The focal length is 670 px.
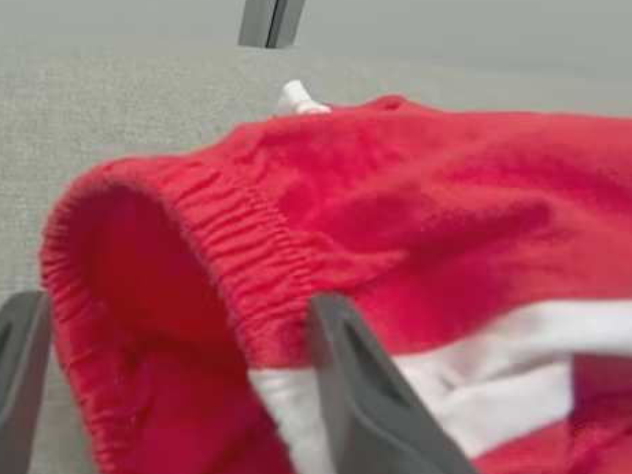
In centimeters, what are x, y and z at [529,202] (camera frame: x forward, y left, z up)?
(13.7, -4.0, 0.7)

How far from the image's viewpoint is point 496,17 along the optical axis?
0.757m

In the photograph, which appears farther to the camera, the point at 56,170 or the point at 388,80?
the point at 388,80

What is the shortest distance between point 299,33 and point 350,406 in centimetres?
67.2

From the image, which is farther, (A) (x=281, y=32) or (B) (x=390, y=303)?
(A) (x=281, y=32)

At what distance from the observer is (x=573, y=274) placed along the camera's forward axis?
13.4cm

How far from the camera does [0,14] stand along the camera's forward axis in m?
0.596

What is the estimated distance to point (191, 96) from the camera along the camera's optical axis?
307 millimetres

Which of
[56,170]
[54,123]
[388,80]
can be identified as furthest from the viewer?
[388,80]

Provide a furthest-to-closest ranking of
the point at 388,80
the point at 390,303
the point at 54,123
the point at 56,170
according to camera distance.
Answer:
the point at 388,80 > the point at 54,123 > the point at 56,170 > the point at 390,303

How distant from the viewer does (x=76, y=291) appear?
0.148m

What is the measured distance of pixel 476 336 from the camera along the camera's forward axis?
12.8 cm

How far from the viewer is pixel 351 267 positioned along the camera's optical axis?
12.6cm

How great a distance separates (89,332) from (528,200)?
0.098m

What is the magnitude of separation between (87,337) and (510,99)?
301mm

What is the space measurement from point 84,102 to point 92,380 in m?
0.168

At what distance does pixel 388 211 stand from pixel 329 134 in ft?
0.080

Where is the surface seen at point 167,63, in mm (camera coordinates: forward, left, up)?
(334, 74, 88)

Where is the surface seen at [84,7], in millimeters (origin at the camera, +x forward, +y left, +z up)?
(619, 218, 220)

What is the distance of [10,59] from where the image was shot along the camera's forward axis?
0.997ft

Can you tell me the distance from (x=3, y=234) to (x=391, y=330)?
134 mm

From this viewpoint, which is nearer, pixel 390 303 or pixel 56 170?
pixel 390 303

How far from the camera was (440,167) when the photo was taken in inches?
5.59
